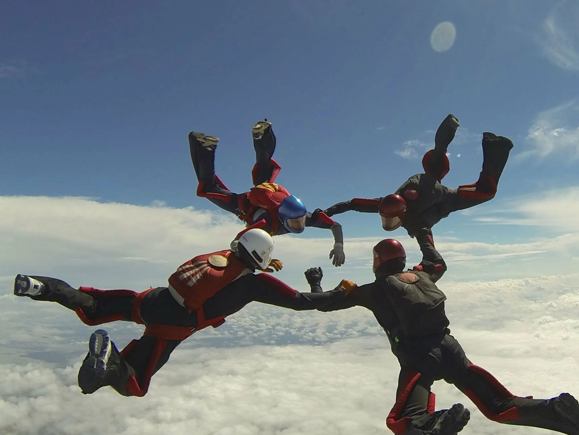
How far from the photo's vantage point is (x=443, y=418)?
350 centimetres

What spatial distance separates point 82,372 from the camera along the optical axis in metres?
3.94

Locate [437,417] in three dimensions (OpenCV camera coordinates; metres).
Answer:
(1.55, 2.10, 3.81)

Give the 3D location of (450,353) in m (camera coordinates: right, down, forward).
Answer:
(2.22, 1.88, 5.05)

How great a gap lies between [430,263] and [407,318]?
1.20 m

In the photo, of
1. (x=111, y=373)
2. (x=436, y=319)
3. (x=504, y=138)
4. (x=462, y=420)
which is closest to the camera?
(x=462, y=420)

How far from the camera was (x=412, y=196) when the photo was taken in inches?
239

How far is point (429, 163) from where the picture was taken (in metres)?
6.24

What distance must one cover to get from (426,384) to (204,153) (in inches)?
196

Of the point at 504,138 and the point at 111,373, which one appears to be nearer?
the point at 111,373

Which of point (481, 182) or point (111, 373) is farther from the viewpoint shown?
point (481, 182)

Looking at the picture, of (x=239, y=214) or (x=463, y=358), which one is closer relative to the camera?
(x=463, y=358)

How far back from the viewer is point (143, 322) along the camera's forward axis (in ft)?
16.7

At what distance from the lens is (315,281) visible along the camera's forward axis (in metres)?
5.63

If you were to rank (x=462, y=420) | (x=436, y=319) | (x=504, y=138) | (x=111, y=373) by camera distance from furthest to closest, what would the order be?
(x=504, y=138)
(x=436, y=319)
(x=111, y=373)
(x=462, y=420)

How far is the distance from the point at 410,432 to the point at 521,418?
1.58m

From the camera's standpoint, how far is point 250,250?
5179mm

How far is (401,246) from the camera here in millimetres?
5958

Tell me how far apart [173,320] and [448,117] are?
4909mm

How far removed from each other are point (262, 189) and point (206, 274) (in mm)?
1707

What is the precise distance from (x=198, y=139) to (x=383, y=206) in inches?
130

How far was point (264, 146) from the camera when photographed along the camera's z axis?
6.70 meters

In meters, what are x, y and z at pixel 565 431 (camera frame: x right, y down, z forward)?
(3.03, 2.35, 3.85)
